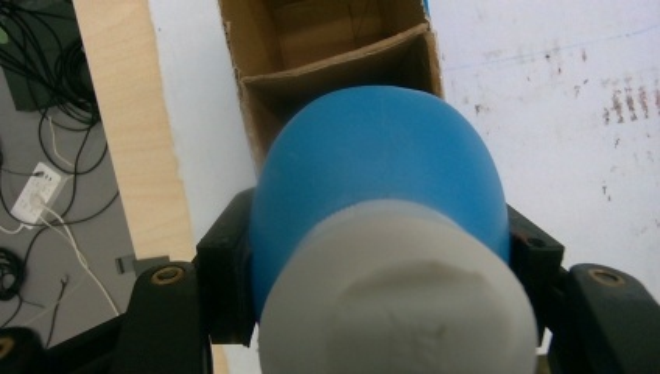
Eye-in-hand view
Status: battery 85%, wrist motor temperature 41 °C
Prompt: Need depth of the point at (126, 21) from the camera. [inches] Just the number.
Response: 14.0

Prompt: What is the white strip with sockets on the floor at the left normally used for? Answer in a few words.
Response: Supplying power to several plugs

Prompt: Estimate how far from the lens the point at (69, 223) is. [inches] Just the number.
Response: 44.4

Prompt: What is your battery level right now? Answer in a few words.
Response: 85%

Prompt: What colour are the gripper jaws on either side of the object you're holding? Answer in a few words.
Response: They are black

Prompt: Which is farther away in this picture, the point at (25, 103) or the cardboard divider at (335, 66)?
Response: point at (25, 103)

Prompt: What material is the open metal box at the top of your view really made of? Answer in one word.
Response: Cardboard

